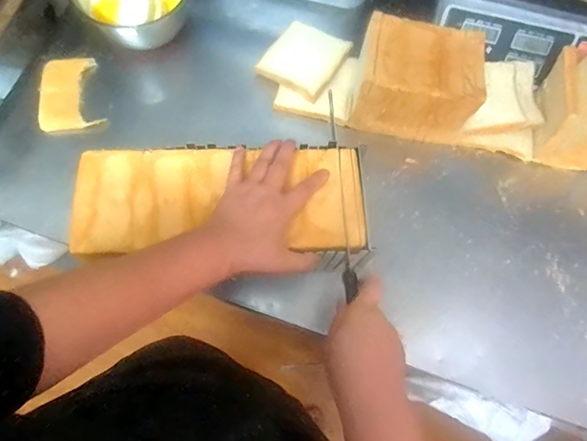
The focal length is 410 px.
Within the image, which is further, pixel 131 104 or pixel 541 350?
pixel 131 104

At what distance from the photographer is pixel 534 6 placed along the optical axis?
1.979 ft

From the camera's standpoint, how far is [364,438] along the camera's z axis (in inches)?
13.02

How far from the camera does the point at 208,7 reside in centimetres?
66.3

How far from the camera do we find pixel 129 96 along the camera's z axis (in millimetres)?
616

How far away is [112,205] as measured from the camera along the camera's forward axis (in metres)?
0.444

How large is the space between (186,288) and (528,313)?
44.8cm

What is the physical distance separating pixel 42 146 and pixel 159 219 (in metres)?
0.319

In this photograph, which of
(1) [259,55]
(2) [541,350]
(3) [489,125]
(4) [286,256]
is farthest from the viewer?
(1) [259,55]

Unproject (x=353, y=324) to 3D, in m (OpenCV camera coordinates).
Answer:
(0.054, 0.094, 0.378)

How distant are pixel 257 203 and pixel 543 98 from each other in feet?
1.505

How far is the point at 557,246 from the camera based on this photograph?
1.901 ft

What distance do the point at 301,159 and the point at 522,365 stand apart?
382 millimetres

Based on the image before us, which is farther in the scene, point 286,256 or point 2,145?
point 2,145

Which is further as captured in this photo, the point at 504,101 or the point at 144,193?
the point at 504,101

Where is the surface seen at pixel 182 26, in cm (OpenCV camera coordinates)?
(-17.3, -30.3, 63.5)

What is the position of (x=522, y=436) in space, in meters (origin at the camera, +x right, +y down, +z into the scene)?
(0.412, 0.388, 0.754)

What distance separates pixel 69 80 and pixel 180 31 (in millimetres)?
183

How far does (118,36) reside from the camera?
577 mm

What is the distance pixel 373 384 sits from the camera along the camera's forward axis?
35.2 centimetres

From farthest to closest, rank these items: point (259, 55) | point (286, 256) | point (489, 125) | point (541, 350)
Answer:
point (259, 55)
point (489, 125)
point (541, 350)
point (286, 256)

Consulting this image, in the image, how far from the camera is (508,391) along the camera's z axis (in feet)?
1.703

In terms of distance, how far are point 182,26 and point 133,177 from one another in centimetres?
31.3
